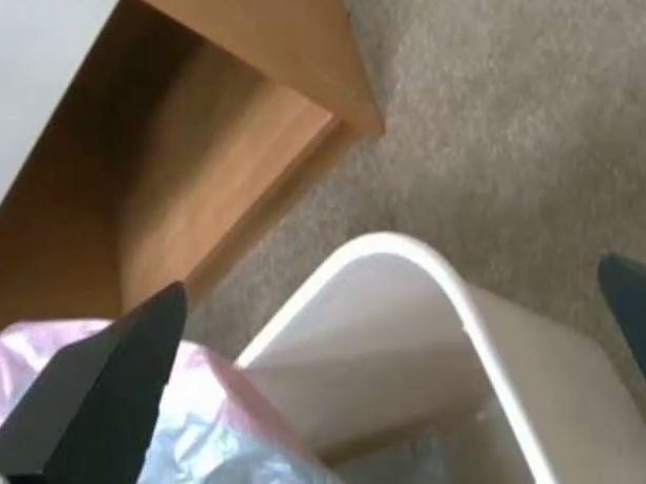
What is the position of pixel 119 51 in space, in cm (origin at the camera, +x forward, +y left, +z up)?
(74.2, 29.1, 20.5)

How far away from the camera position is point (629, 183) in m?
0.363

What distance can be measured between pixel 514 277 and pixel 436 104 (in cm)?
14.7

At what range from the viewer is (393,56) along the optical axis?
521 mm

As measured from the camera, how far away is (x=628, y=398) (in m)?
0.335

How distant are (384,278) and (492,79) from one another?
0.300m

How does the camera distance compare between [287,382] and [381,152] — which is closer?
[287,382]

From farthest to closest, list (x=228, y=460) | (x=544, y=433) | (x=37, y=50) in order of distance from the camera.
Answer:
(x=37, y=50)
(x=228, y=460)
(x=544, y=433)

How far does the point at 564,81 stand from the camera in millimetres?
403

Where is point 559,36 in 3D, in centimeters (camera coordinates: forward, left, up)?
(41.0, -19.7, 12.9)

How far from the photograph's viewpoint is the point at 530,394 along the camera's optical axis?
147mm

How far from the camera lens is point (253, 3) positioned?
16.35 inches

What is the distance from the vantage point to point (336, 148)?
532mm

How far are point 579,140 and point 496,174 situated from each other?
0.229ft

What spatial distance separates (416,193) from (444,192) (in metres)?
0.029

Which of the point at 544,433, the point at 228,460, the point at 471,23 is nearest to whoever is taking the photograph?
the point at 544,433

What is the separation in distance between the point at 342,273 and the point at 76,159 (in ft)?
2.057

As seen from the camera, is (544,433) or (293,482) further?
(293,482)

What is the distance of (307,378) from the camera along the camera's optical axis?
25.3 centimetres

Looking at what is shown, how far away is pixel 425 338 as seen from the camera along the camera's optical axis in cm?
27.5

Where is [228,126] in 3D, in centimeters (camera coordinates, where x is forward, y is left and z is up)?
(57.6, 10.6, 9.8)

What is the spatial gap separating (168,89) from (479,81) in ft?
1.312

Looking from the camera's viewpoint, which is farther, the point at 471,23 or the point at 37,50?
the point at 471,23
